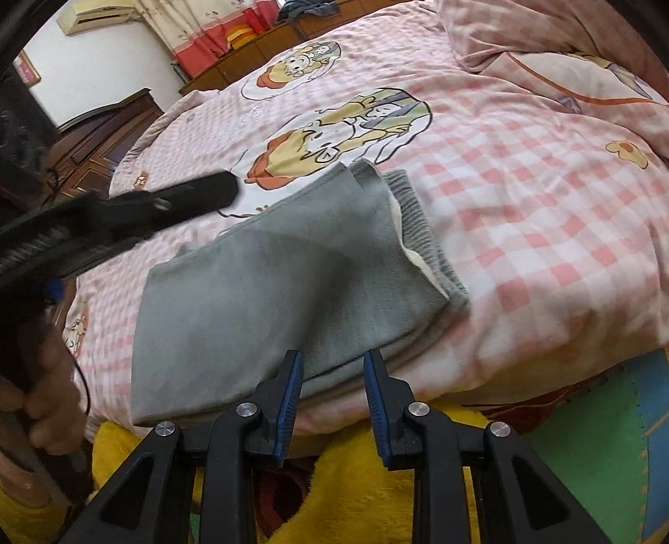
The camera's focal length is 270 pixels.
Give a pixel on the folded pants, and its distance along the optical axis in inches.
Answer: (268, 295), 7.8 inches
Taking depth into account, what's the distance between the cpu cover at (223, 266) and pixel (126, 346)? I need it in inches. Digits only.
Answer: Not visible.
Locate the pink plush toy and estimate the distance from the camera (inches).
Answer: Not in this picture.
